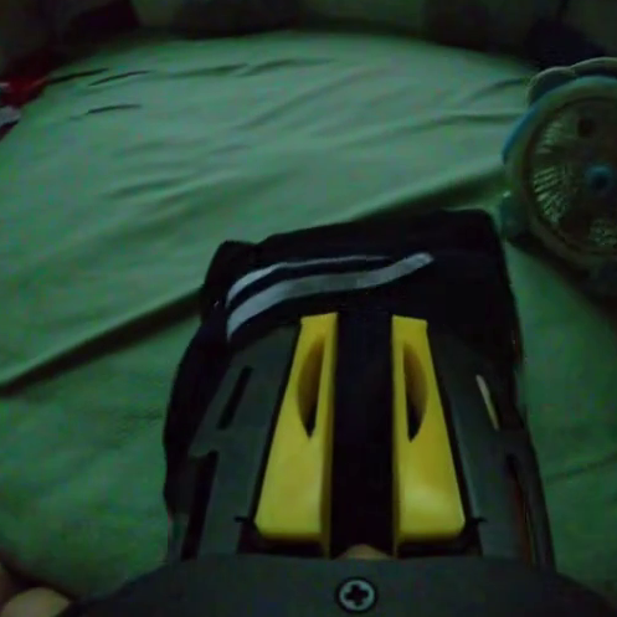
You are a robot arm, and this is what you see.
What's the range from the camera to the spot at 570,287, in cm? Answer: I'd estimate 43.4 centimeters.
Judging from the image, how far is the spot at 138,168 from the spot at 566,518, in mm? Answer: It's about 862 millimeters.
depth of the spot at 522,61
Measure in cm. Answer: Approximately 101.3 centimeters.
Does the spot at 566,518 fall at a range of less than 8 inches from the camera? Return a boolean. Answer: false
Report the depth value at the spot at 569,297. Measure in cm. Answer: Close to 42.6 centimeters.
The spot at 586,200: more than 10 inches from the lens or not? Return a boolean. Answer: true
